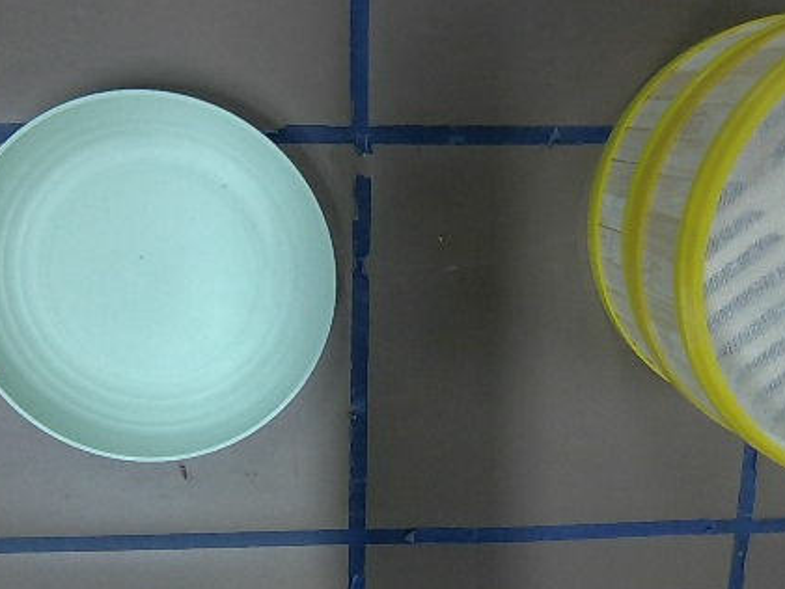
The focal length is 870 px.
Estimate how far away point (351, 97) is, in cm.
47.1
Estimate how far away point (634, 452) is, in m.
0.546
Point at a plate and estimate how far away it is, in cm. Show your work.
Location: (144, 286)
Edges: (144, 92), (144, 459)
Size in the image = 459 − 92 = 367 px
True size ≈ 20.5 cm
Distance from the camera = focal length × true size ÷ size in the image = 870 × 20.5 ÷ 367 = 48.6 cm
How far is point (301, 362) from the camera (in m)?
0.492
